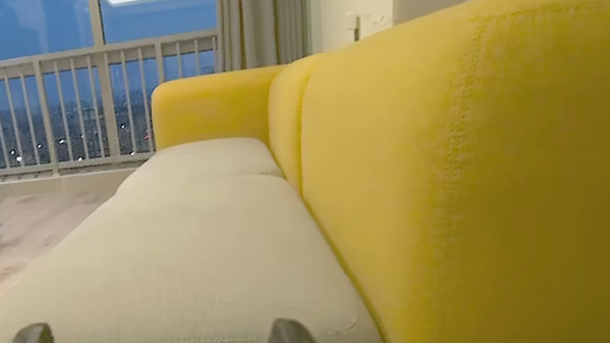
> Point 37,111 is further than point 353,245 by how much? Answer in a sentence.
How much farther point 37,111 is than point 353,245 from the camera: 2.94 m.
> Distance of point 550,197 from the lens? Answer in a sentence.
Point 550,197 appears at a camera distance of 0.57 m.
> What distance separates point 462,220 from the camera? Answer in a sentence.
The camera is separated from point 462,220 by 0.58 m.
> point 258,162 further from lens than point 85,0
Reply YES or NO.
NO
> What's the depth of point 117,47 in this frame? Answer in a sentence.
From the viewpoint of this photo, point 117,47 is 3.83 m away.
> what's the real distance point 550,197 to point 353,245
Answer in a sentence.
As the crow flies, point 550,197 to point 353,245 is 0.37 m.
> Distance of point 462,220 relative to point 85,0? Answer in a sentence.
Measured in 3D, the distance from point 85,0 to point 462,220 is 3.84 m.
> Tell me the distance between point 37,111 and point 117,47. Answer in a sentence.
Measured point to point, point 37,111 and point 117,47 are 0.75 m apart.
